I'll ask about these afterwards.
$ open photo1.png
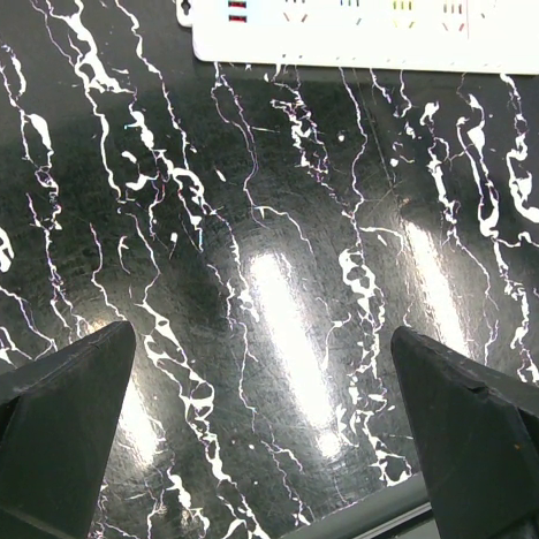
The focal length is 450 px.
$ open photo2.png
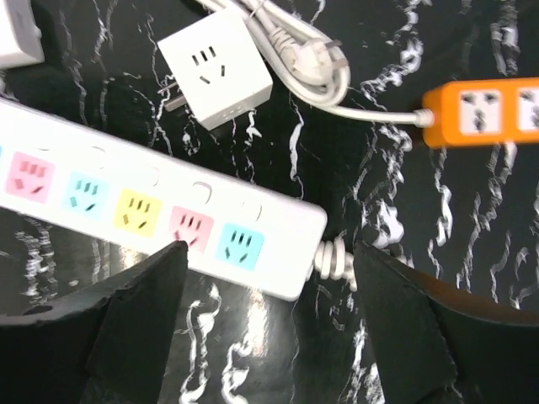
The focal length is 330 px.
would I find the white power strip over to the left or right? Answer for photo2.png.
Left.

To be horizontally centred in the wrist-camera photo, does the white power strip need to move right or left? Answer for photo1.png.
Left.

